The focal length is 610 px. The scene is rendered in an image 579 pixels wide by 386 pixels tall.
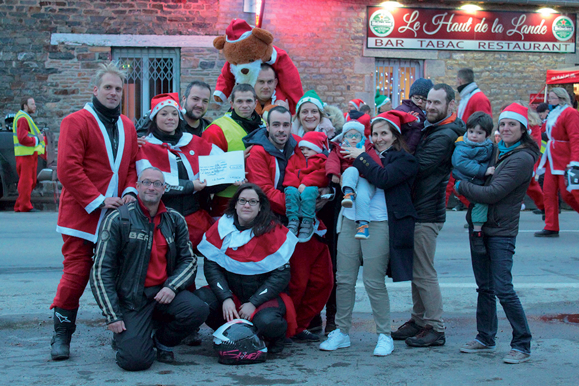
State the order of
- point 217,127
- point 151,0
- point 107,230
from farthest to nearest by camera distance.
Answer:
point 151,0 > point 217,127 > point 107,230

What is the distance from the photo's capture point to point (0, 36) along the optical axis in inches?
559

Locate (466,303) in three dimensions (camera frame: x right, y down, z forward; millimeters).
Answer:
(1620, 1013, 5547)

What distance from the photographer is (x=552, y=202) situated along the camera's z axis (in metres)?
8.80

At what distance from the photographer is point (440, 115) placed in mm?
4352

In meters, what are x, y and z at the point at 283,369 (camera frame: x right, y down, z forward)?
(-0.04, 1.13, 3.88)

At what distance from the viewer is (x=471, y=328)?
15.8ft

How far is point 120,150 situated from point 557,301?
4097 millimetres

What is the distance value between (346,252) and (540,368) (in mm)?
1457

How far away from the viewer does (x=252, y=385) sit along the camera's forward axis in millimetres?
3566

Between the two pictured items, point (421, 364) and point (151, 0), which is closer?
point (421, 364)

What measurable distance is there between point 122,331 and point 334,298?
1.75 meters

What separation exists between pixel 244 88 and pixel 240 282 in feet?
4.88

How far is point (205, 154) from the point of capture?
15.0 ft

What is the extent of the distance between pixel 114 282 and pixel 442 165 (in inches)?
94.6

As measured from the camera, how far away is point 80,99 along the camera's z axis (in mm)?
14391

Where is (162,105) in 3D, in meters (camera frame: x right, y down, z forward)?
(-0.91, -0.63, 4.34)

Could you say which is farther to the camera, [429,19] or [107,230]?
[429,19]

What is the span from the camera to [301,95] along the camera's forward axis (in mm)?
5414

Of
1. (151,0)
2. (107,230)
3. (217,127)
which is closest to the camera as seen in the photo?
(107,230)

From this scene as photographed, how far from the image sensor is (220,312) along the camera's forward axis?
425cm

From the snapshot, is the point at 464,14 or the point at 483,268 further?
the point at 464,14

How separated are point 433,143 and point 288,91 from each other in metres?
1.63
